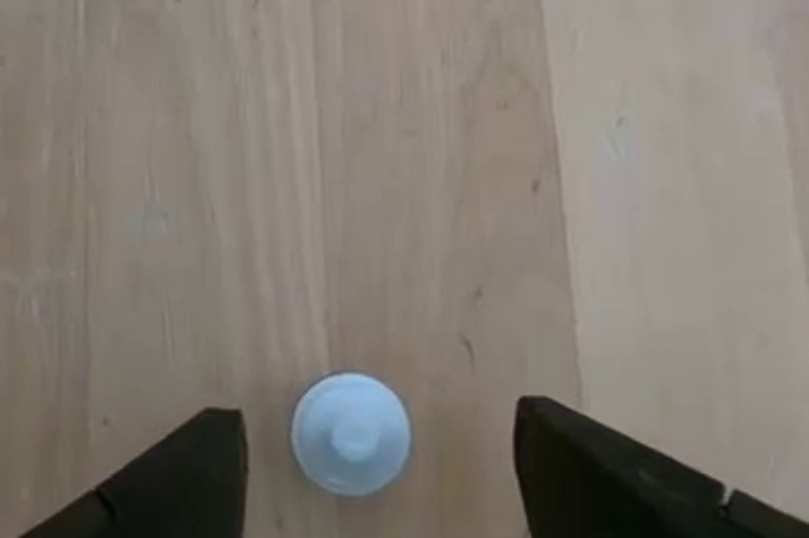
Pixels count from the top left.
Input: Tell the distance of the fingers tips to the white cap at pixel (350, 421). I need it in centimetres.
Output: The gap from the gripper tips to the white cap at pixel (350, 421) is around 1.1 centimetres.
